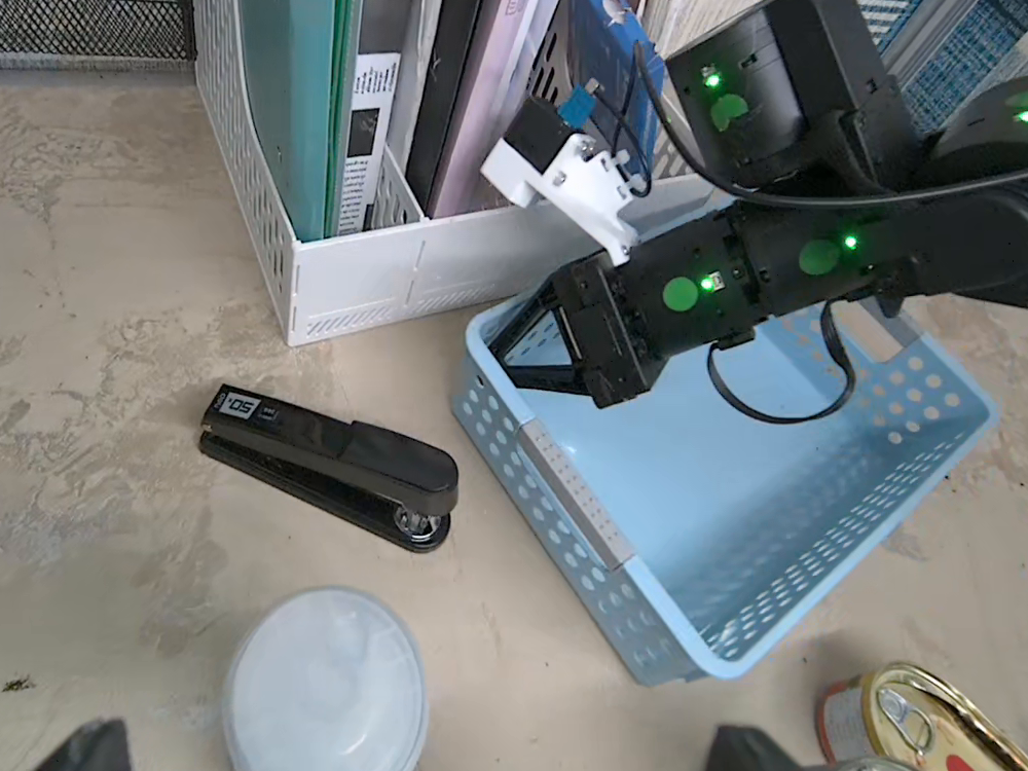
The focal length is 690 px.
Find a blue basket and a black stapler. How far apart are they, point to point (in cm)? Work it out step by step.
Blue basket: pixel (700, 517), depth ≈ 44.2 cm
Black stapler: pixel (378, 478), depth ≈ 36.1 cm
Gap across the image ≈ 20.4 cm
Depth gap = 44.2 - 36.1 = 8.1 cm
Distance = sqrt(gap across the image^2 + depth gap^2) = sqrt(20.4^2 + 8.1^2) = 21.9 cm
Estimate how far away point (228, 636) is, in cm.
35.4
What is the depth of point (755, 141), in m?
0.281
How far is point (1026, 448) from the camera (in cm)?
54.3
